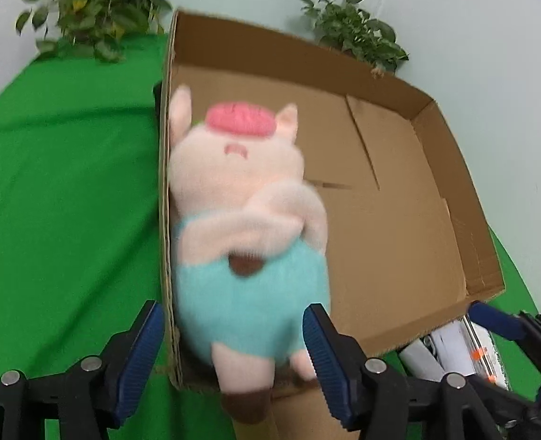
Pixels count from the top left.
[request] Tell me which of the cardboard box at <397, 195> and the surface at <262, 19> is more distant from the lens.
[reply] It would be the surface at <262, 19>.
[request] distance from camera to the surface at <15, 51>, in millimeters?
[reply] 610 mm, roughly.
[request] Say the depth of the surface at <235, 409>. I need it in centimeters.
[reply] Around 12.5 cm.
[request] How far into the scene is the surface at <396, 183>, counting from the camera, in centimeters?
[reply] The surface at <396, 183> sits about 38.2 cm away.
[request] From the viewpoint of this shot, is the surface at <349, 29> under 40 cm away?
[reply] No.
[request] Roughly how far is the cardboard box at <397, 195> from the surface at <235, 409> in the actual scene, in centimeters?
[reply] Around 33.6 cm, point to point.
